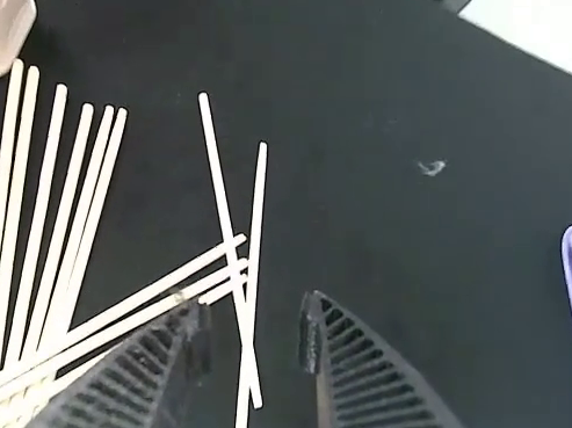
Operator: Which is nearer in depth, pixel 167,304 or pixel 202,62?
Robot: pixel 167,304
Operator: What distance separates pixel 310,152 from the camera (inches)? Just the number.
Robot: 13.6
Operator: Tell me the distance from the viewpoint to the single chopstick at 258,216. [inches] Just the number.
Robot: 12.5
